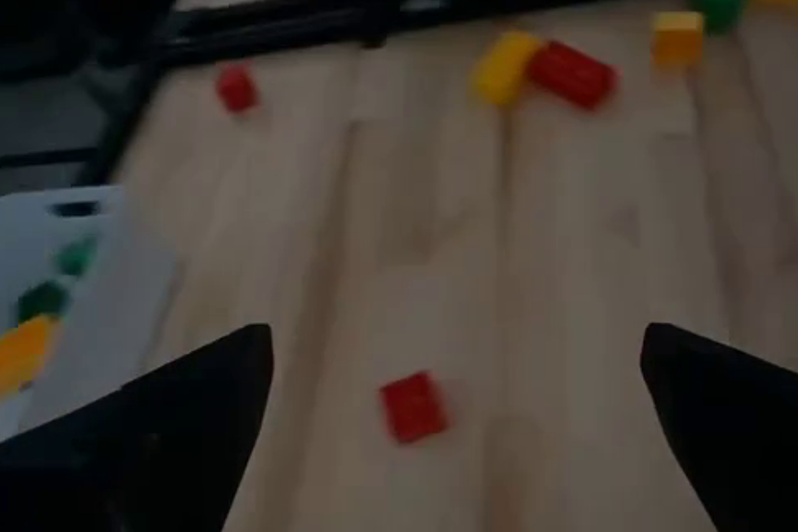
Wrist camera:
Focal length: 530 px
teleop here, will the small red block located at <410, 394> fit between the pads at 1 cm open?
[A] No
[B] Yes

[A]

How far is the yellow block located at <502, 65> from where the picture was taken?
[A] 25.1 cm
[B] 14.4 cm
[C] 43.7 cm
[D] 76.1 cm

[C]

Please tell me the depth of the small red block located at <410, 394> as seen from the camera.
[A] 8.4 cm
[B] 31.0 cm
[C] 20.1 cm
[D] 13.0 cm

[B]

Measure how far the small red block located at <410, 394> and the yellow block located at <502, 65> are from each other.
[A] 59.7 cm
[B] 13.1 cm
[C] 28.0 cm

[C]

